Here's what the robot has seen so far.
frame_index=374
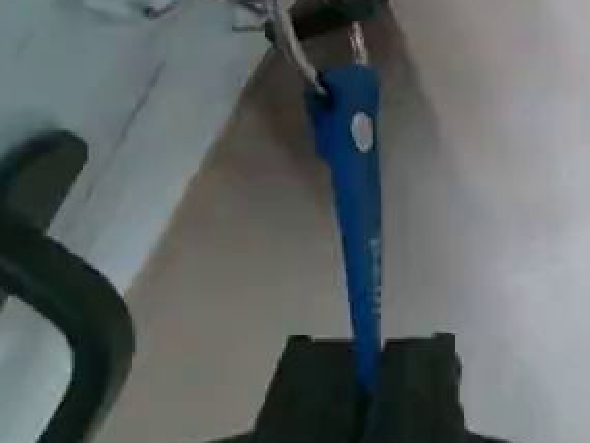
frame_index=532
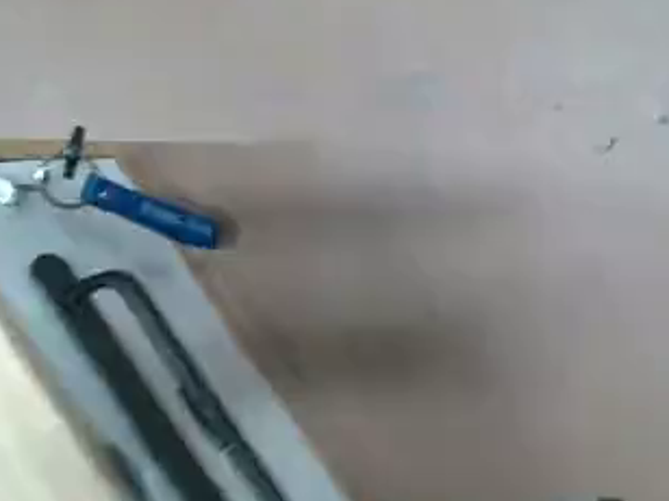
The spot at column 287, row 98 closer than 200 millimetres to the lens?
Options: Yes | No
No
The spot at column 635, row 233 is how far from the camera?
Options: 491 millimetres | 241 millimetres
491 millimetres
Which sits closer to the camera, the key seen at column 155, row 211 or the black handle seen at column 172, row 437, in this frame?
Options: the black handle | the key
the black handle
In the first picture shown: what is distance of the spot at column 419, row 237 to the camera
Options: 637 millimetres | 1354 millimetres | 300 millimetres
300 millimetres
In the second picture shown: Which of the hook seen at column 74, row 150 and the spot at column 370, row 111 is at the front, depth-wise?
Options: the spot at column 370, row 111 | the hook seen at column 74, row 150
the hook seen at column 74, row 150
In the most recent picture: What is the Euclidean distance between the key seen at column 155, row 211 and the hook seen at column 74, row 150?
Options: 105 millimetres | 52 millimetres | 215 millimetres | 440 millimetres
52 millimetres
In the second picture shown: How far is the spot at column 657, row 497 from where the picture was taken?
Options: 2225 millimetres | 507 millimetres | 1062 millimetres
507 millimetres
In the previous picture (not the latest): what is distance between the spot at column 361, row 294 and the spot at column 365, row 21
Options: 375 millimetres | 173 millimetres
173 millimetres
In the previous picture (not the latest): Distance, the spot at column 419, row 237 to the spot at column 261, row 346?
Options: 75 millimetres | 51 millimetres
75 millimetres
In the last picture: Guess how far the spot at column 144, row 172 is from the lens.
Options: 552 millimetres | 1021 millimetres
552 millimetres
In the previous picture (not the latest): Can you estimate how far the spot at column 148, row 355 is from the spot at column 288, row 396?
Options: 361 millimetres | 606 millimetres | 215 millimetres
215 millimetres
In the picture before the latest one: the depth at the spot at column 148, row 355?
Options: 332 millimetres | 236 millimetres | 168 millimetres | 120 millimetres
332 millimetres
